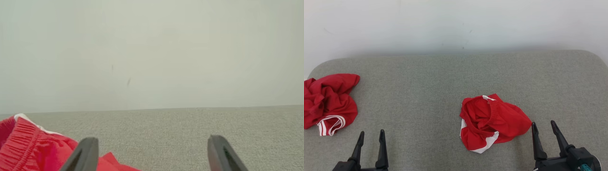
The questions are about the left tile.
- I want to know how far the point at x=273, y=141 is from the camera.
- 0.330 m
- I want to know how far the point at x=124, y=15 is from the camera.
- 0.568 m
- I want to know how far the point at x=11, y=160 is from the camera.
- 0.173 m
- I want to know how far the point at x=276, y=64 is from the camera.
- 0.563 m
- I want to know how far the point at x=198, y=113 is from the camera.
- 0.428 m
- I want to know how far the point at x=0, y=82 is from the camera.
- 0.644 m
